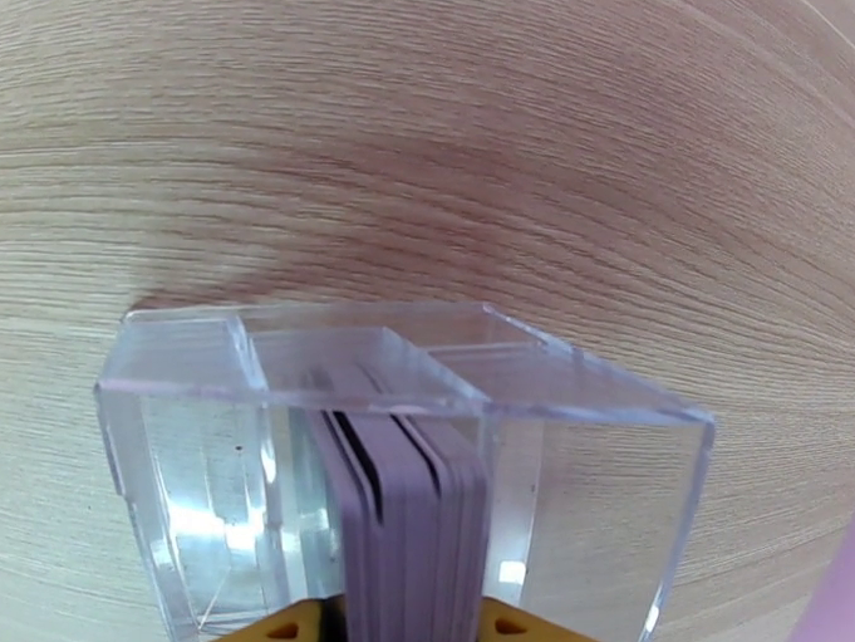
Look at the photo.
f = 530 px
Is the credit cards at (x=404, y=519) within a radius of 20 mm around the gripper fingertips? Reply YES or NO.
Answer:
NO
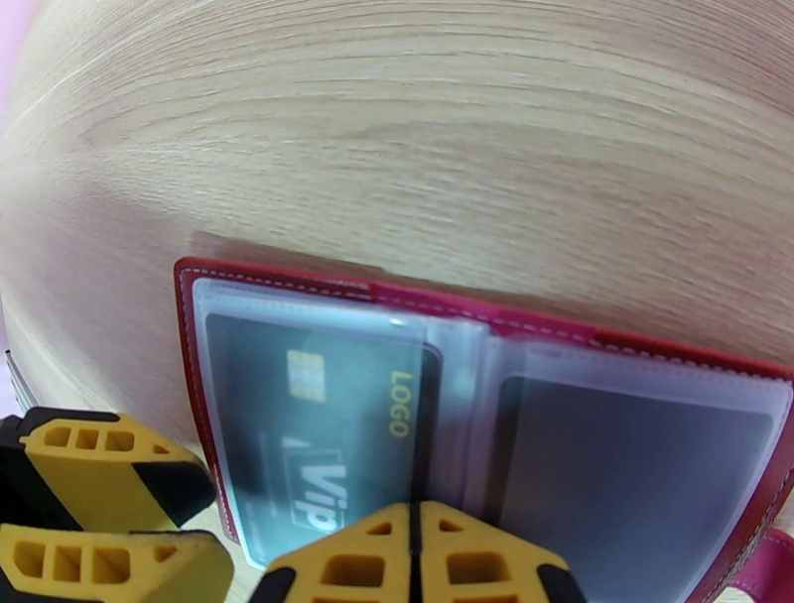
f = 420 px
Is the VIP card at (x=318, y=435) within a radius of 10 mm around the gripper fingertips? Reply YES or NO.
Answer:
NO
